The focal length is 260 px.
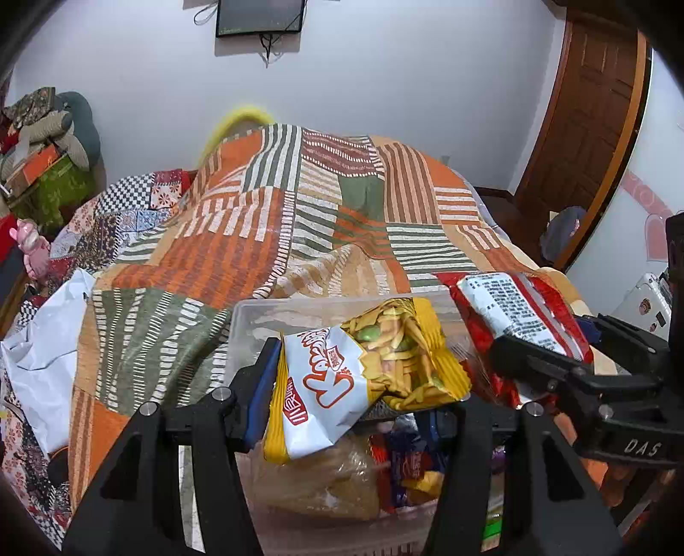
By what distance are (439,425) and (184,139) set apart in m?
1.515

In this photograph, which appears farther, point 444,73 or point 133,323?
point 444,73

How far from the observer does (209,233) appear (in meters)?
0.337

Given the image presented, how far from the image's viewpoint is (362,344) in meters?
0.093

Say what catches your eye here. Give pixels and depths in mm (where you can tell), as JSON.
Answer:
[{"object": "bread-like pack", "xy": [316, 483]}, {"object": "white bag", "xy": [47, 337]}, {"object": "clear plastic bin", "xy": [256, 316]}, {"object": "red packet", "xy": [512, 312], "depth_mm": 118}, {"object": "patchwork striped blanket", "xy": [299, 213], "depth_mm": 407}, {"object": "wooden door", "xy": [589, 119]}]

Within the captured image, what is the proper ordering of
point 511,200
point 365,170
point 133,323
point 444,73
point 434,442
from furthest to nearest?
point 511,200 → point 444,73 → point 365,170 → point 133,323 → point 434,442

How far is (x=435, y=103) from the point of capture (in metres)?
1.276

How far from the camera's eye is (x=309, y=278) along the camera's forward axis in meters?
0.301

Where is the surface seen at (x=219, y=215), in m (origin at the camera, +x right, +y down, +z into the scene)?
(-0.190, -0.093, 0.367)

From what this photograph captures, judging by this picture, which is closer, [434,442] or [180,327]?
[434,442]

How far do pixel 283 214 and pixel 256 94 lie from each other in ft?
3.543

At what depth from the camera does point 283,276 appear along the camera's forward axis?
0.269 metres

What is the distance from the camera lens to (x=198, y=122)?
101.8cm

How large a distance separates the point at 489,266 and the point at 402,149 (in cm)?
39.9

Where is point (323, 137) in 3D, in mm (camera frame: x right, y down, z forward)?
(-47, -335, 569)

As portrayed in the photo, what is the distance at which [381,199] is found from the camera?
52.6cm

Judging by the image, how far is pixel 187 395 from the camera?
170mm

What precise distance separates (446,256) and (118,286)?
46.6 cm
